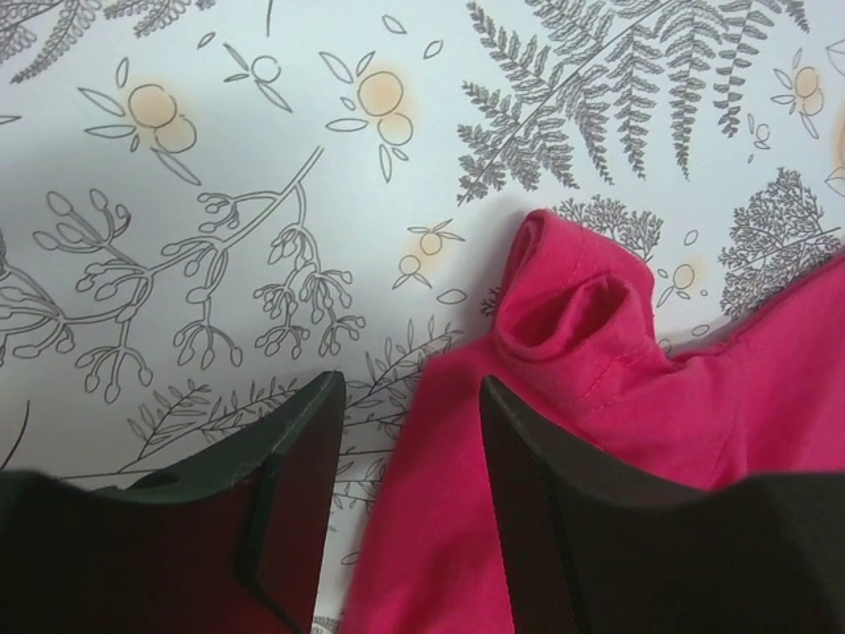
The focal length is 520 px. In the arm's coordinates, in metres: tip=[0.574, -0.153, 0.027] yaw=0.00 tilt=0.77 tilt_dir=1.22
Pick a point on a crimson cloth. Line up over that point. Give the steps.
Crimson cloth: pixel (729, 410)
Going straight down, the gripper lands at: (398, 376)
Offset right in the image ~ 0.109 m
Offset up in the image ~ -0.015 m
Image right, in the arm's axes = (cos(yaw), sin(yaw)) = (cos(0.00), sin(0.00)) = (1.000, 0.000)
Image up, in the arm's axes = (-sin(yaw), cos(yaw)) = (0.000, 1.000)
Move = offset right * image right + offset up * image up = 0.109 * (1.000, 0.000) + (-0.015) * (0.000, 1.000) = (0.109, -0.015) m
Goal = tip + move = (0.574, -0.153) + (0.109, -0.015) = (0.683, -0.168) m
Distance to move = sqrt(0.109**2 + (-0.015)**2) = 0.110 m
Lined up already (within 0.02 m)? 0.110 >= 0.02, so no
